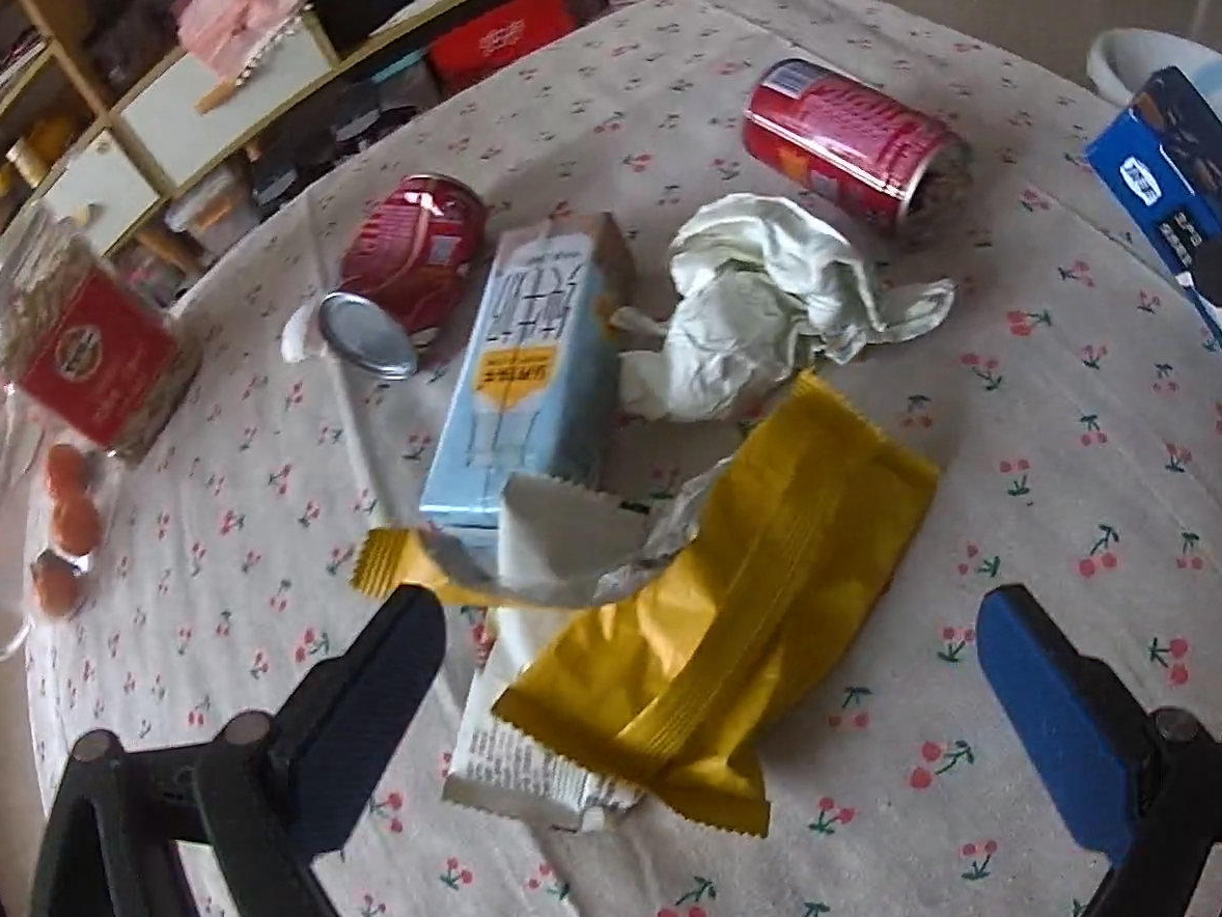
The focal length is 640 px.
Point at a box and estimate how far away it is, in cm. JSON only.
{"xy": [535, 398], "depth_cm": 18.8}
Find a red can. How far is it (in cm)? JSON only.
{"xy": [835, 136], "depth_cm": 21.6}
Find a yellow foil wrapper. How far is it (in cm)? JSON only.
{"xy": [657, 689], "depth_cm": 14.0}
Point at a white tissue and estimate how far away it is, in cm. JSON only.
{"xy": [748, 257], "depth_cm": 20.8}
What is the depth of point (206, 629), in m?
0.20
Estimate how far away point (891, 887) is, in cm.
12.9
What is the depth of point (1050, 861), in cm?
12.2
